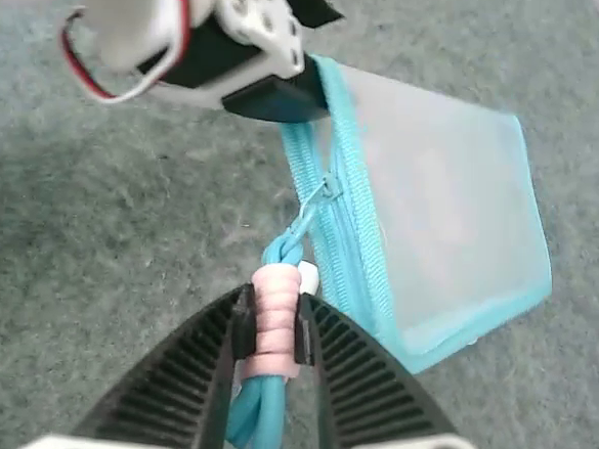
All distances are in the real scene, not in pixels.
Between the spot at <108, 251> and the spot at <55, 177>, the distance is 4.8 cm.
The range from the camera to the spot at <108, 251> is 24.5 cm.
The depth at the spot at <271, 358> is 13.0 cm.
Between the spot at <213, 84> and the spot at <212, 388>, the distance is 9.2 cm.
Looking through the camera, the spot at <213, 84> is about 14.4 cm away.
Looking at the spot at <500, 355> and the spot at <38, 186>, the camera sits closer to the spot at <38, 186>.
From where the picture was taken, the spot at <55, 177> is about 24.7 cm away.
